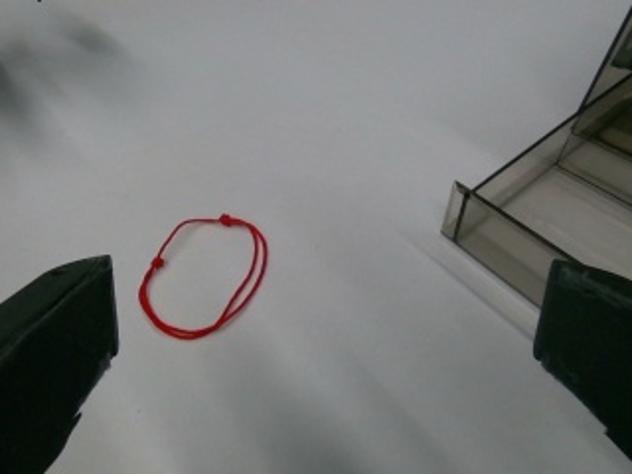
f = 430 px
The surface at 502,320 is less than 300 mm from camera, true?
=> Yes
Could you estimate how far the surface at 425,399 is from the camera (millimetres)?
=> 139 mm, roughly.
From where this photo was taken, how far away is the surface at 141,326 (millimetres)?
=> The surface at 141,326 sits about 160 mm away.
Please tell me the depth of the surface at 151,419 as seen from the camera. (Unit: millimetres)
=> Approximately 138 mm.
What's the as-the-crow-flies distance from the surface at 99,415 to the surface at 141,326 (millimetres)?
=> 34 mm
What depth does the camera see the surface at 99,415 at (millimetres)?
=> Looks like 140 mm.
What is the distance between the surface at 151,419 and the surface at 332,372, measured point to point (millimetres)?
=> Roughly 63 mm.
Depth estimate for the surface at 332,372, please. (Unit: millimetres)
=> Roughly 146 mm.
